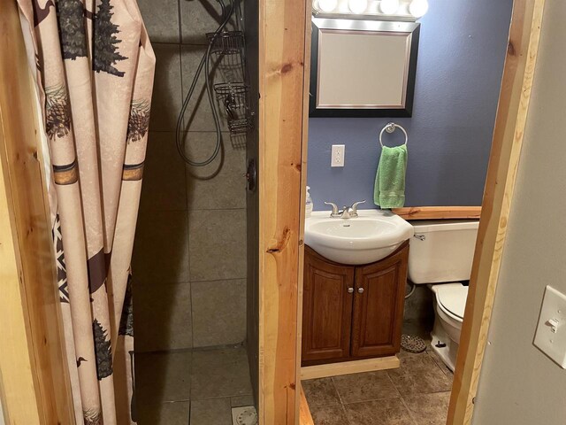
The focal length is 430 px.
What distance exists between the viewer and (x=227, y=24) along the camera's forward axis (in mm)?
2109

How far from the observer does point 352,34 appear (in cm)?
225

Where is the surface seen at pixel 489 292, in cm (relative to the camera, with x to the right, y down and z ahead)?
(43, 17, 90)

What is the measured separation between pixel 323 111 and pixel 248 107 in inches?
21.5

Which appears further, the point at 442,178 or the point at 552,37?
the point at 442,178

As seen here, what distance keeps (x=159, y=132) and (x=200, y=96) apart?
0.91 feet

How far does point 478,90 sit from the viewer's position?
2.49m

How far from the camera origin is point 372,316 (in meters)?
2.34

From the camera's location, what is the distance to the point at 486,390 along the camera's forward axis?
93cm

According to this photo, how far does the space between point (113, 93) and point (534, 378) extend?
1016mm

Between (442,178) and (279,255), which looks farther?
(442,178)

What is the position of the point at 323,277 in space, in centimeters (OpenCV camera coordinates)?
(21, 34, 222)

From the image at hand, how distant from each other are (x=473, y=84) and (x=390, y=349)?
1.59m

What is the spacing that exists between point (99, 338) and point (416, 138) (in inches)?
79.9

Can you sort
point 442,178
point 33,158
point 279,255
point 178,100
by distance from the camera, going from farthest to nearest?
point 442,178 → point 178,100 → point 279,255 → point 33,158

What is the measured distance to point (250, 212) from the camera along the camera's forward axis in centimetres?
205

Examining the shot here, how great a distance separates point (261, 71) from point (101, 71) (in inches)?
19.0

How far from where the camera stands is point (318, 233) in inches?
83.4

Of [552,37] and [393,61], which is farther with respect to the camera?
[393,61]

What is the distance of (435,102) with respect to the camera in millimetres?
2447

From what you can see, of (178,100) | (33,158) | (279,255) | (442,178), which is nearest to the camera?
(33,158)

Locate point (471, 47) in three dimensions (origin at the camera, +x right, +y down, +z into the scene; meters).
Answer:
(1.07, -0.93, 2.42)

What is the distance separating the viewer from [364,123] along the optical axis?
7.88 ft
